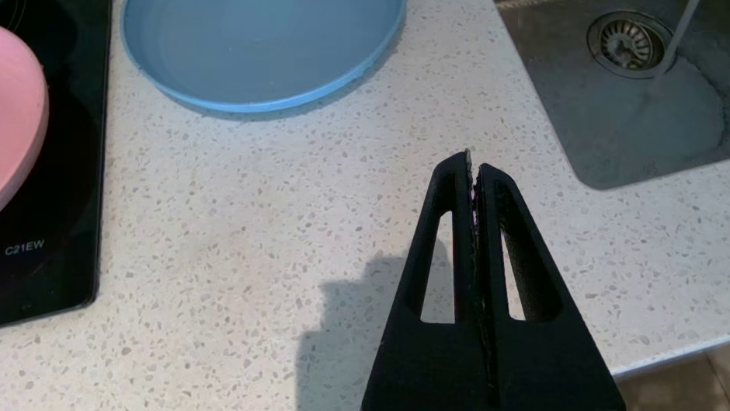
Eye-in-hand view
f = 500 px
Suppose a robot must pull the drain strainer, not push it, so it ends up further off-centre in the image. Which side of the drain strainer should the gripper hold, right or left? Format: JSON
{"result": "right"}
Poking the drain strainer so it moves away from the image's vertical centre line: left or right side? Format: JSON
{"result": "left"}
